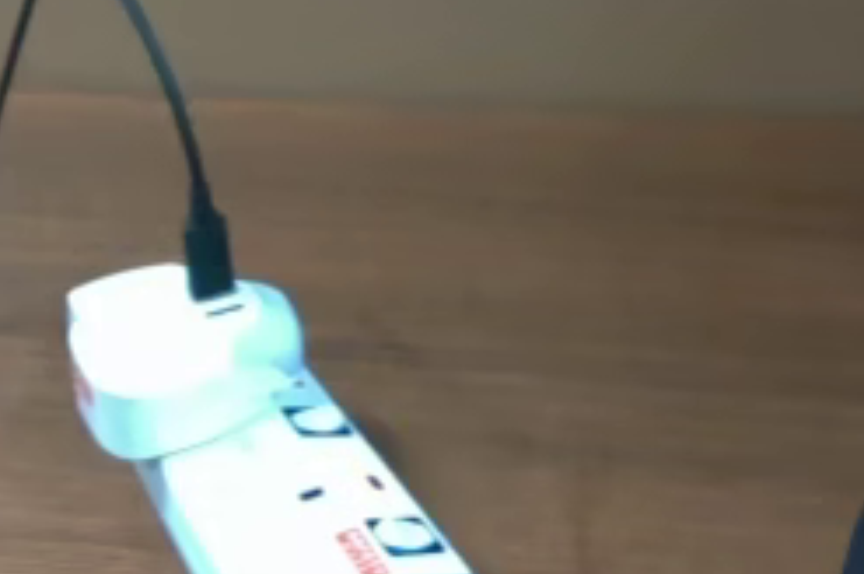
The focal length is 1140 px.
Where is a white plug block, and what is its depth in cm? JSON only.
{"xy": [183, 365], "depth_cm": 33.6}
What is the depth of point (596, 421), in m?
0.396
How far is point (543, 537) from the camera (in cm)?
34.8
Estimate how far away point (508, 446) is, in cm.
38.5
